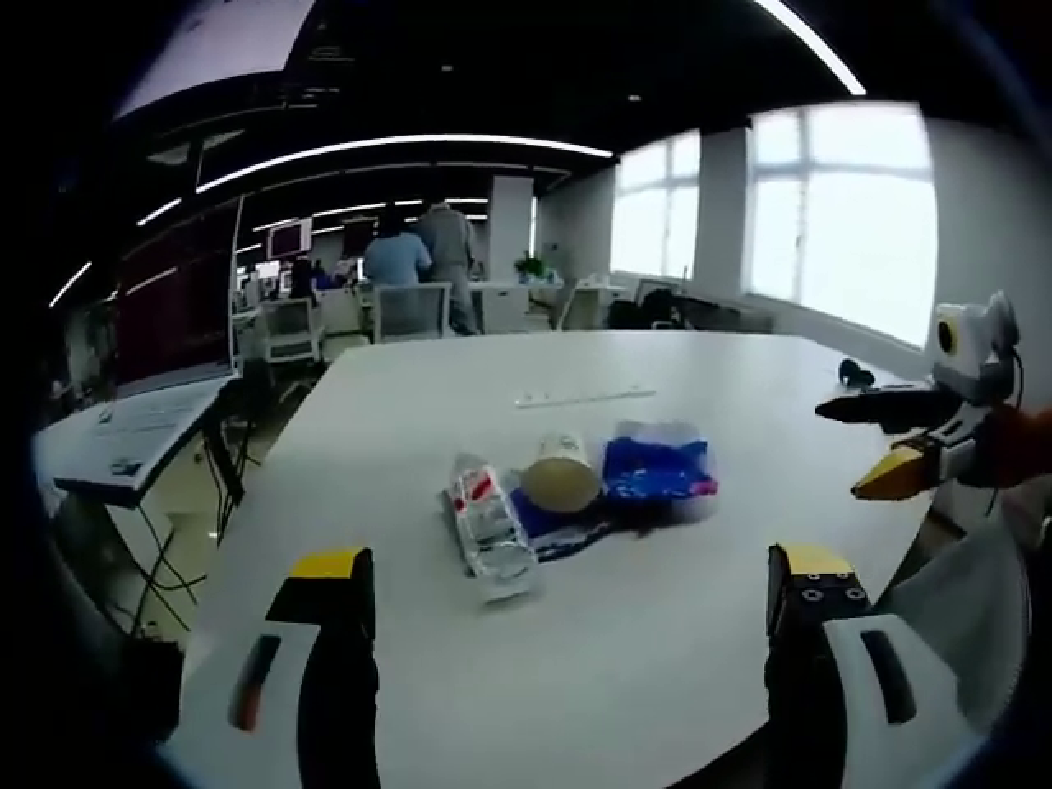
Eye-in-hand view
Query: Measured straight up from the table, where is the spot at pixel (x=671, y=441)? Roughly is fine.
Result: around 6 cm
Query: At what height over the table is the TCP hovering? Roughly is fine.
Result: around 16 cm
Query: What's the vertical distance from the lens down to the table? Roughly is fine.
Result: around 25 cm
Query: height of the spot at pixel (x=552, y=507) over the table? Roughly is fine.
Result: around 2 cm
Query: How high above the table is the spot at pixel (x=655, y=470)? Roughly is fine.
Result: around 4 cm
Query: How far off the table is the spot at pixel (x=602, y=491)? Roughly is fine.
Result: around 4 cm
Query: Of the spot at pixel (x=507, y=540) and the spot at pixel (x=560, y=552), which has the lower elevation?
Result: the spot at pixel (x=560, y=552)
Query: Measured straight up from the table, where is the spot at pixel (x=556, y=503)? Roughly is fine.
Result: around 3 cm
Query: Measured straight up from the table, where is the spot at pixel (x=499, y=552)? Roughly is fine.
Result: around 2 cm
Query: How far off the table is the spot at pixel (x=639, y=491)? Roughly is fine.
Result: around 4 cm
